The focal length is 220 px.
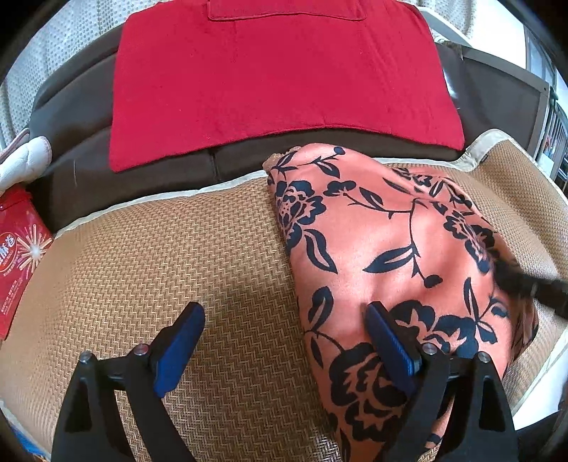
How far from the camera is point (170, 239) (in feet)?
0.80

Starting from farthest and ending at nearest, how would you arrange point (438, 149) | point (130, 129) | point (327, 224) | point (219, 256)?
point (438, 149) → point (130, 129) → point (219, 256) → point (327, 224)

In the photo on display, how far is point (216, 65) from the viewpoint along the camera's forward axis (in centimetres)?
29.9

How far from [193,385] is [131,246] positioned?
20.0 cm

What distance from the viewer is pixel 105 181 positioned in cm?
32.8

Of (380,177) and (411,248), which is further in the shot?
(380,177)

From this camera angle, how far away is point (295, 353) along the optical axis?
0.503 feet

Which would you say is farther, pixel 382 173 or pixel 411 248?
pixel 382 173

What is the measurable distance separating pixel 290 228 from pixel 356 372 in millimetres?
110

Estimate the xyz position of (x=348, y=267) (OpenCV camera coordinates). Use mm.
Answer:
(39, 14, 125)

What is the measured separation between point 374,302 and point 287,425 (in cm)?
11.0

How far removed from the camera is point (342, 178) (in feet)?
0.56

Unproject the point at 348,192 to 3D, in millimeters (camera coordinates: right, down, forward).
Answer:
(50, -40, 159)

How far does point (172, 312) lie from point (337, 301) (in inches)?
6.04

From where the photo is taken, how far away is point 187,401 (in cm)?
12.6

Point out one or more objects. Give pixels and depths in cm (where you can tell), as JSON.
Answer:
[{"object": "woven tan mat", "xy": [160, 256], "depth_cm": 22.7}, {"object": "red cloth", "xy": [276, 78], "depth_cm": 32.3}, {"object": "red printed bag", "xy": [17, 256]}]

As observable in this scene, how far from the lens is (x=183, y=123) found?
32.5 centimetres

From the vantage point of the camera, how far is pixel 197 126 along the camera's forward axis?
1.093ft
